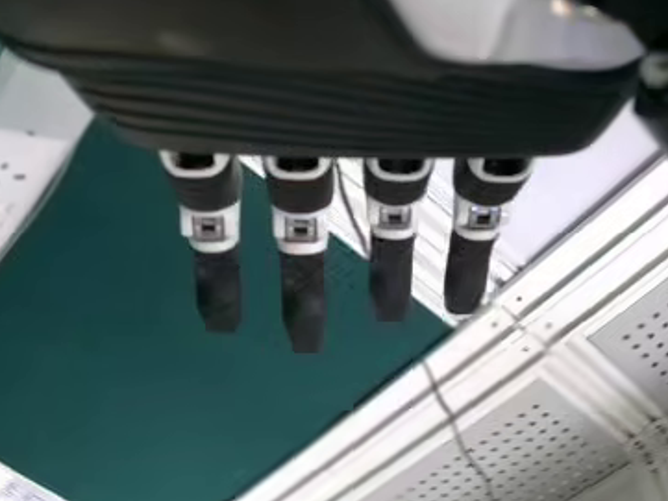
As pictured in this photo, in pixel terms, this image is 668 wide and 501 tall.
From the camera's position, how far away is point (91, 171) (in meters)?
0.64

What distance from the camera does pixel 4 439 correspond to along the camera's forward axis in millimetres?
866

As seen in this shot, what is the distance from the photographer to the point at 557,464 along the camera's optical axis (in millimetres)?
863

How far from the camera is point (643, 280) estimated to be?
0.70 meters

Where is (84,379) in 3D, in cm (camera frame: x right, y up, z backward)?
(-29.3, -14.8, -79.7)

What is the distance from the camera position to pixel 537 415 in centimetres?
80.8

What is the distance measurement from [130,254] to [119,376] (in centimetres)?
17.6

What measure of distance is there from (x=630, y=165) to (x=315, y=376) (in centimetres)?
40.5

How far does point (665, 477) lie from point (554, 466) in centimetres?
14.5

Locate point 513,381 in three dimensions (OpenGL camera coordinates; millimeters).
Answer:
(201, -147, -776)

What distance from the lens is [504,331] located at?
0.74 meters

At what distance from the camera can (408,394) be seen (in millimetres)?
792

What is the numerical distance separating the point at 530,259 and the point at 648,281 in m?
0.13

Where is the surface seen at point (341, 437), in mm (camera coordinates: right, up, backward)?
(8, -223, -833)

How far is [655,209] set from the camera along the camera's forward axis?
25.77 inches

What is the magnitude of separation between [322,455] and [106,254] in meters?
0.36

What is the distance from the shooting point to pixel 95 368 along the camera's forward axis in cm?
78.4

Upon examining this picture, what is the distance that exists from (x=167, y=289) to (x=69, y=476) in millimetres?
378
